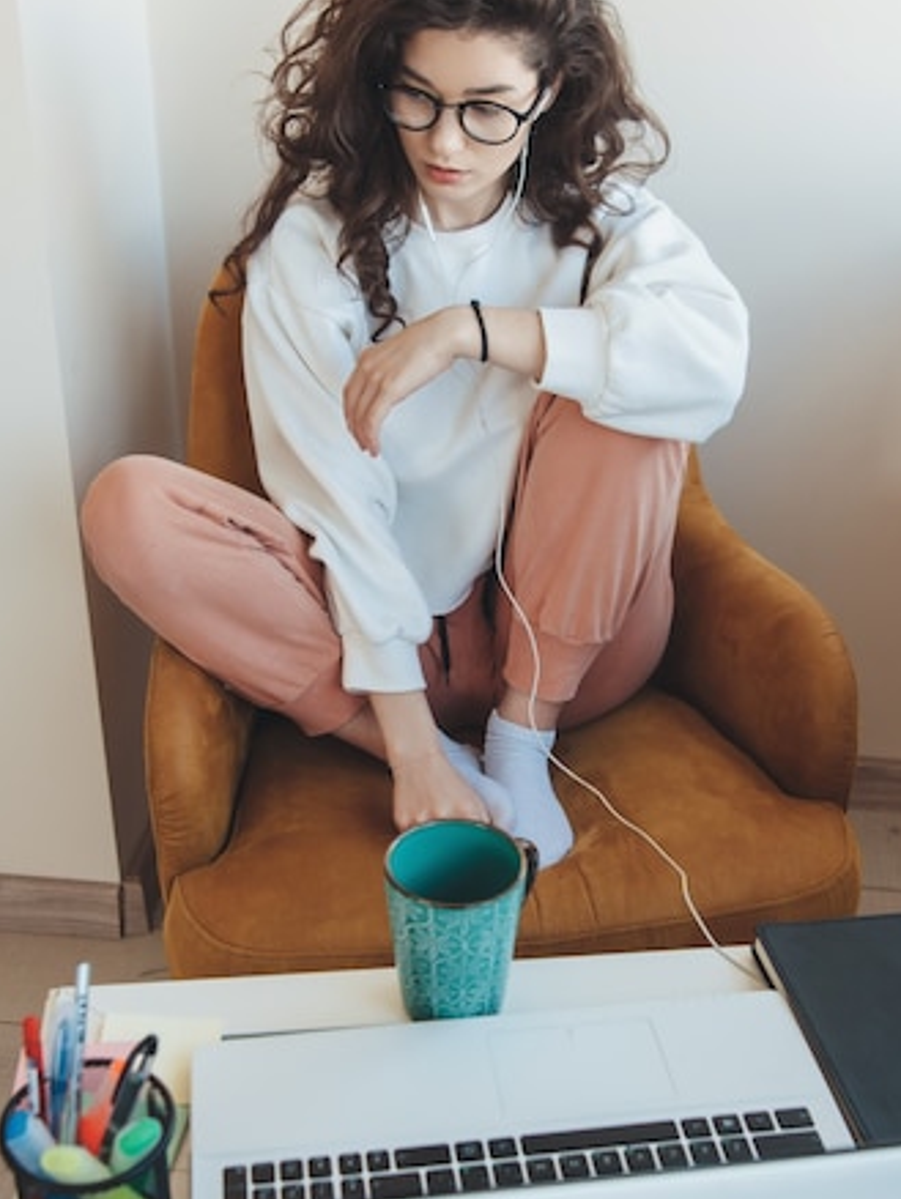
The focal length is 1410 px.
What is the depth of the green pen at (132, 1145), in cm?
76.7
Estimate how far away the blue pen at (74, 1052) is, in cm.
79.0
